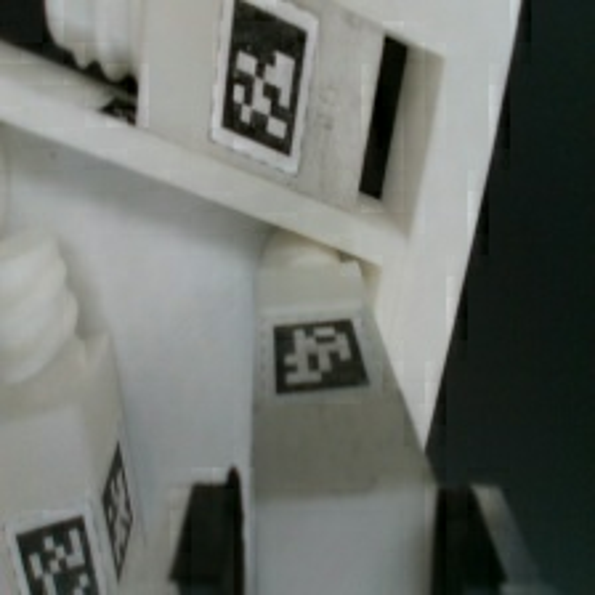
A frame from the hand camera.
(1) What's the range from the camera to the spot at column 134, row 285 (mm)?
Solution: ~151 millimeters
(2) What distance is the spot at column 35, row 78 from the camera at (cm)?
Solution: ~11.6 centimeters
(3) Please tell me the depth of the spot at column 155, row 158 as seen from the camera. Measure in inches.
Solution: ~4.6 inches
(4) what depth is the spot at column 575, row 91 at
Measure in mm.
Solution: ~159 millimeters
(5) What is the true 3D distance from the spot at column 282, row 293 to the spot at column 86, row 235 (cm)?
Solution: ~8.3 centimeters
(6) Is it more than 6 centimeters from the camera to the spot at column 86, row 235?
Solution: yes
